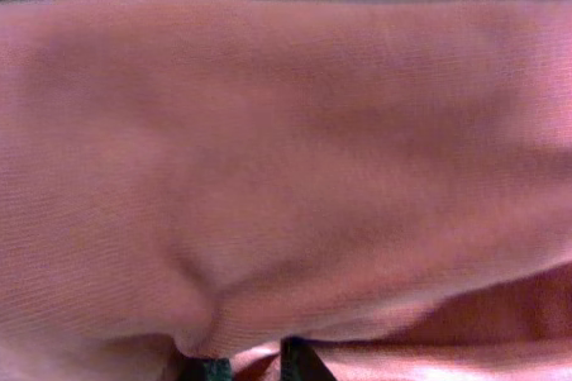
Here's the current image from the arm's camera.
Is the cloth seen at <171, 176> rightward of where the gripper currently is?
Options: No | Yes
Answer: No
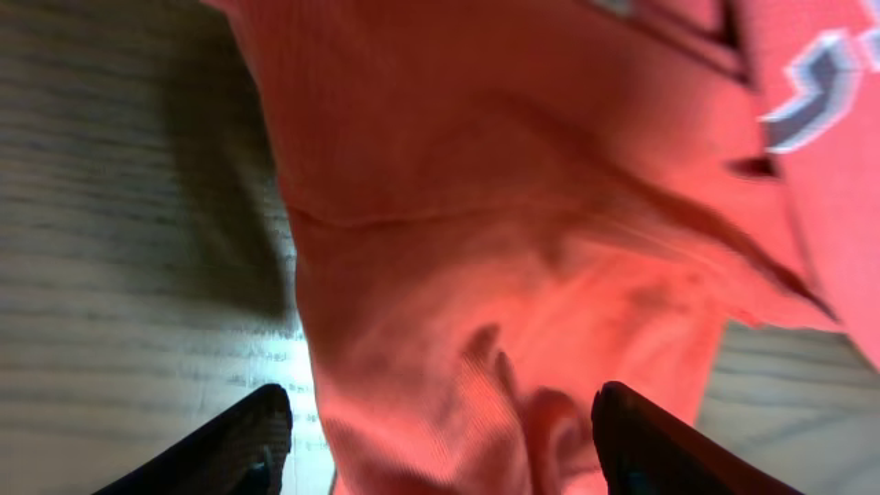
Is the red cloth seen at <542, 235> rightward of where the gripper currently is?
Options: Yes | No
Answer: Yes
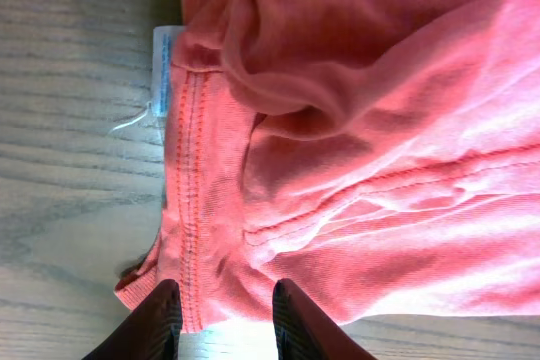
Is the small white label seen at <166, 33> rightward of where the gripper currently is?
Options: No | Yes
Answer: No
